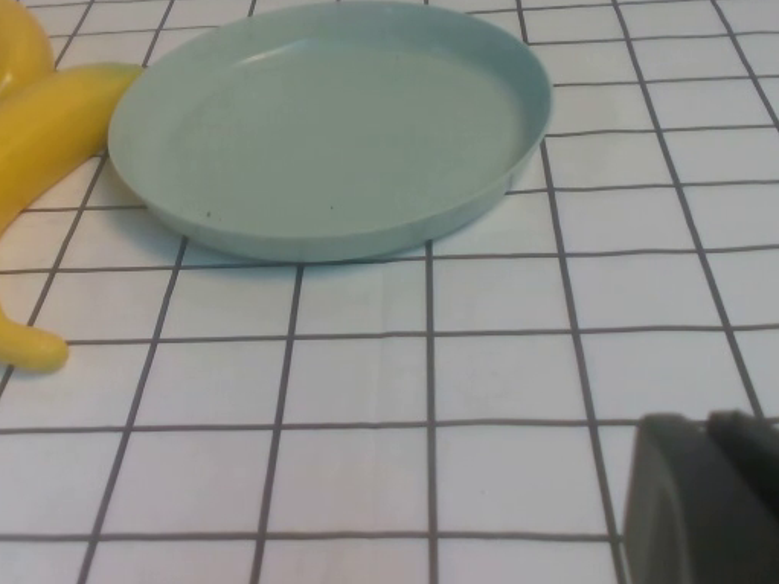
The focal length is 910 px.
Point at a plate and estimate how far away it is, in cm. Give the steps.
Location: (340, 130)
Edges: (108, 145), (548, 119)
Span in the image = √((548 - 108)² + (145 - 119)²) = 441 px
Actual span ≈ 18.1 cm
Distance from the camera = focal length · actual span / span in the image = 910 · 18.1 / 441 = 37.3 cm
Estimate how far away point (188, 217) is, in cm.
34.4
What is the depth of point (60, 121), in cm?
38.2
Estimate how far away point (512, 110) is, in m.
0.399
